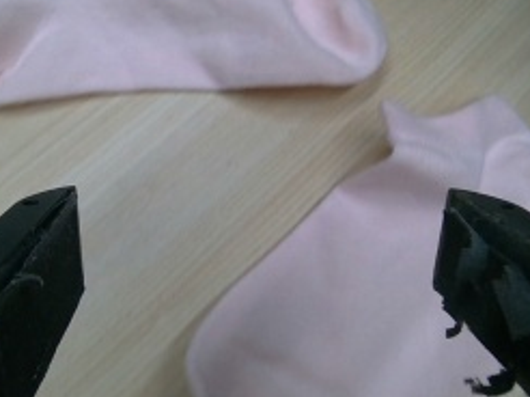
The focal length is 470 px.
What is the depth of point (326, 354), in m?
0.150
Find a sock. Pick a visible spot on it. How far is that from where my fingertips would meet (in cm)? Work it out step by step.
Where the fingertips would meet: at (257, 221), depth ~ 11.4 cm
Sock: at (326, 367), depth ~ 14.9 cm
Forward = object depth - fingertip depth = 14.9 - 11.4 = 3.5 cm
Right of the fingertips ~ 2.5 cm
Down from the fingertips ~ 4.9 cm
Total distance = sqrt(forward**2 + right**2 + down**2) = sqrt(3.5**2 + 2.5**2 + 4.9**2) = 6.5 cm
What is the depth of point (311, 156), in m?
0.179
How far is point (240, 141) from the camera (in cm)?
18.0
